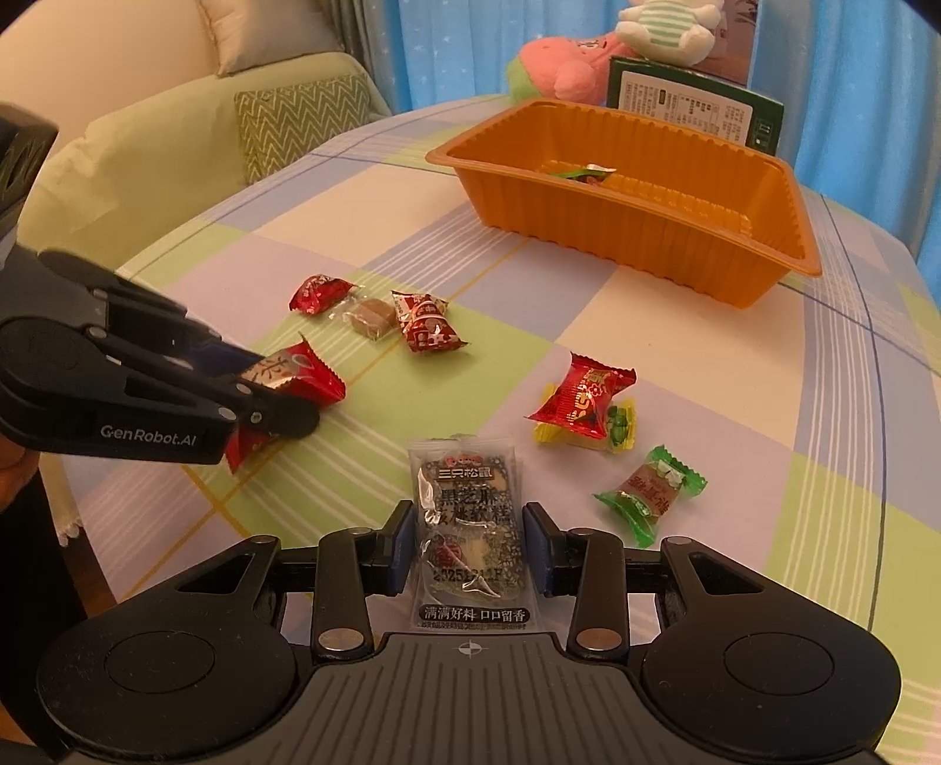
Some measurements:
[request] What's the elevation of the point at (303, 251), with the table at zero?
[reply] approximately 0.000 m
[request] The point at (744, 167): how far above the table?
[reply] approximately 0.057 m
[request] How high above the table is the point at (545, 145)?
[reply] approximately 0.025 m
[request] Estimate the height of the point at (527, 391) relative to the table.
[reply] approximately 0.000 m
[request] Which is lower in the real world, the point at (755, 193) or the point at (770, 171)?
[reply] the point at (755, 193)
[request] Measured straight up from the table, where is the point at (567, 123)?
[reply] approximately 0.051 m
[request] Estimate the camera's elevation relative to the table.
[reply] approximately 0.164 m
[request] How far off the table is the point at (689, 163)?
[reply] approximately 0.041 m
